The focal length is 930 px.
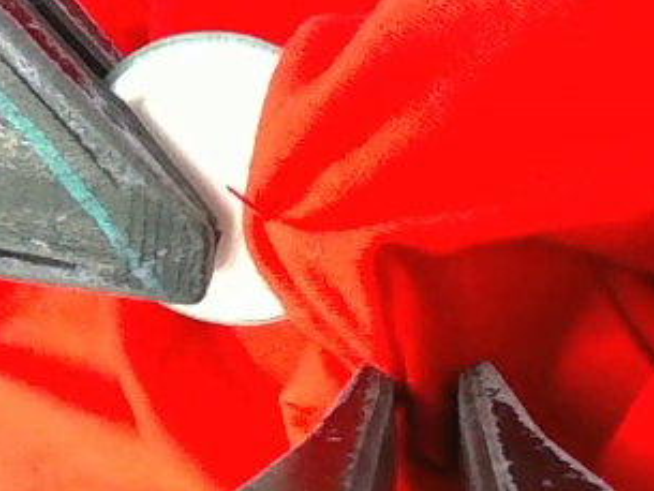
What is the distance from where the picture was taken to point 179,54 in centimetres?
12.5

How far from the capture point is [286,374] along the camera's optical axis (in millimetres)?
211

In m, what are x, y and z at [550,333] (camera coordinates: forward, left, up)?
(0.160, -0.040, -0.016)

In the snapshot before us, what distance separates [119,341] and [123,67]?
0.112 metres

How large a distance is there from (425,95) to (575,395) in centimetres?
6.7

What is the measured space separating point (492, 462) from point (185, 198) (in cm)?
5.6

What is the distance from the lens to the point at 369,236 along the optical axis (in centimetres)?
12.6

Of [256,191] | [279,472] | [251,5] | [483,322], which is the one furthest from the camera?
[251,5]

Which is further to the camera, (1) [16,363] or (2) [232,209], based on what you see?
(1) [16,363]

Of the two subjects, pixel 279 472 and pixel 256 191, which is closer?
pixel 279 472

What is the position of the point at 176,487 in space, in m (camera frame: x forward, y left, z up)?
(0.214, 0.033, -0.055)

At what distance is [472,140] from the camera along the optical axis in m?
0.128

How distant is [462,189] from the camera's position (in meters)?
0.132

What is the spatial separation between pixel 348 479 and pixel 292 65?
0.057 metres

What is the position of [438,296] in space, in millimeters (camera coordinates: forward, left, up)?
(140, -17, -8)

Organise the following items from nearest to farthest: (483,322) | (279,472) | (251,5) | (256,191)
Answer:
(279,472), (256,191), (483,322), (251,5)

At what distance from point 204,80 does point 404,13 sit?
2.8 cm

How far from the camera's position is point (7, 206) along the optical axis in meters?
0.128

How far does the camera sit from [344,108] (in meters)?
0.123

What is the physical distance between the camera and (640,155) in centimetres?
14.2

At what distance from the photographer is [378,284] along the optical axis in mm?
129

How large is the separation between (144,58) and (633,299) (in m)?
0.096

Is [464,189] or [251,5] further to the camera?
[251,5]
